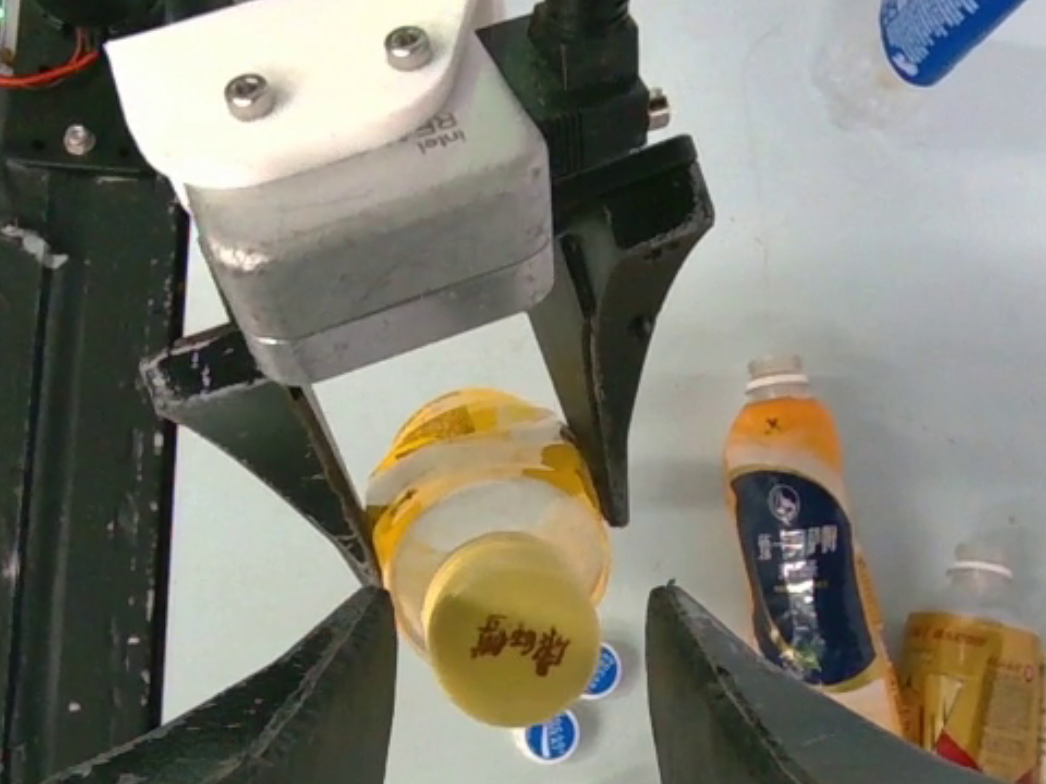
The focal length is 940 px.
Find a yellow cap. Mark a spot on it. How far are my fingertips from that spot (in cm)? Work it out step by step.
Where the fingertips would meet: pixel (517, 602), depth ≈ 14.9 cm
Yellow cap: pixel (511, 617), depth ≈ 15.8 cm
Forward = object depth - fingertip depth = 15.8 - 14.9 = 0.9 cm
Right of the fingertips ≈ -0.1 cm
Down from the fingertips ≈ 0.4 cm
Distance = sqrt(forward^2 + right^2 + down^2) = sqrt(0.9^2 + (-0.1)^2 + 0.4^2) = 1.0 cm
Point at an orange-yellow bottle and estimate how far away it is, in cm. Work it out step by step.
Position in the image: (805, 565)
Edge pixels: (747, 573), (857, 543)
Apparent size = sqrt((857 - 747)^2 + (573 - 543)^2) = 114 px
Actual size ≈ 5.3 cm
Distance from the camera = focal length * actual size / apparent size = 940 * 5.3 / 114 = 43.7 cm
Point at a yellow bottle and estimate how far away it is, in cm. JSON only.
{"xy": [491, 541], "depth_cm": 16.5}
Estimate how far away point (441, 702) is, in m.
0.458
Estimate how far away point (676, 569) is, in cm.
48.9
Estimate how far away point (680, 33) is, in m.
0.538
